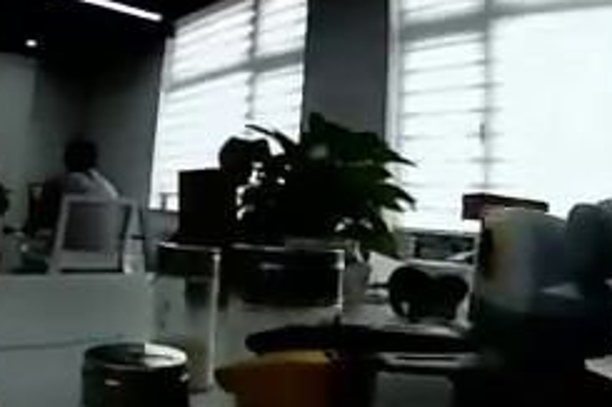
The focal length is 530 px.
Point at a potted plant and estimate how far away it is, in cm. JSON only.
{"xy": [320, 188], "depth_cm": 93.5}
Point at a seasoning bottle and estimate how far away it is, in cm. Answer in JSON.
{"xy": [136, 383], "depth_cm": 18.5}
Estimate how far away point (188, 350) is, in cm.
41.9
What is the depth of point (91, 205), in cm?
256.5
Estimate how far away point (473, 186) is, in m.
2.37
